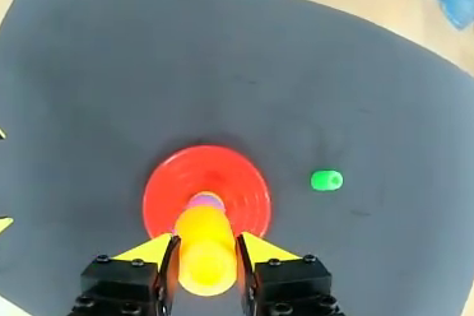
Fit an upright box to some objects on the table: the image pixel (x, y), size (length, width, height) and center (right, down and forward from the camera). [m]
1. green cylinder: [321, 180], [0.028, 0.026, 0.047], [0.118, 0.032, 0.351] m

